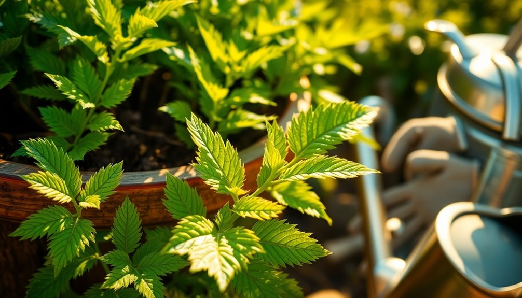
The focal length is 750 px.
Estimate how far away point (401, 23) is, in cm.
131.3
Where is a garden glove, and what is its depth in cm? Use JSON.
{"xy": [427, 190], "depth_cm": 101.7}
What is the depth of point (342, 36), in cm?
91.5
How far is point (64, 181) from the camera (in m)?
0.69
